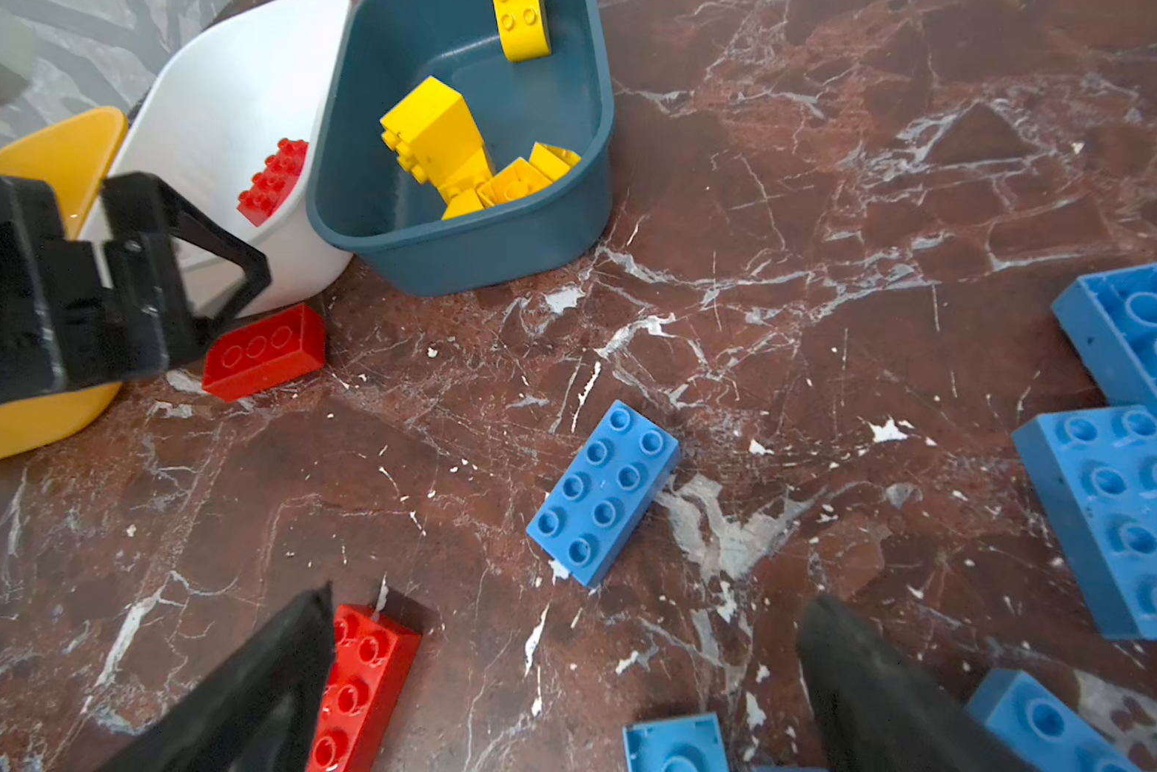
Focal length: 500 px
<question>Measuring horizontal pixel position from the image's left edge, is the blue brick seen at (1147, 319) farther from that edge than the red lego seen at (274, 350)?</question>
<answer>Yes</answer>
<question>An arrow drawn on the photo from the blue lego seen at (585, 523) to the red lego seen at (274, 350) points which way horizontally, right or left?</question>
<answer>Left</answer>
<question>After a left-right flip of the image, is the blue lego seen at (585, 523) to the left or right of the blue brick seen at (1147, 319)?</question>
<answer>Right</answer>
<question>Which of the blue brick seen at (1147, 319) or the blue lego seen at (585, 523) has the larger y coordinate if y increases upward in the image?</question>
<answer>The blue brick</answer>
